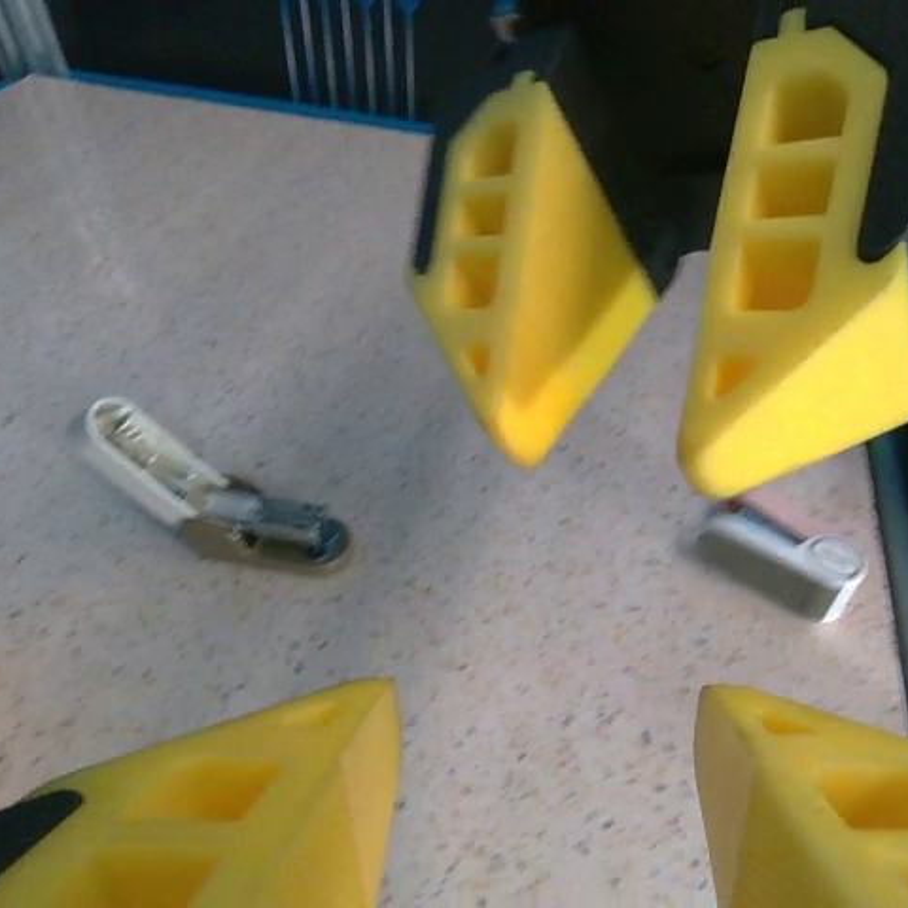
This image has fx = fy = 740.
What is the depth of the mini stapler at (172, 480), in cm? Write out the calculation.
Physical size ≈ 10.7 cm
Endpoints: (75, 427), (332, 568)
Apparent size = sqrt((332 - 75)^2 + (568 - 427)^2) = 293 px
Depth = focal length * physical size / apparent size = 740 * 10.7 / 293 = 27.0 cm
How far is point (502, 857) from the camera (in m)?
0.23
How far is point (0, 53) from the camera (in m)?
0.66
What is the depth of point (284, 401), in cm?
37.7
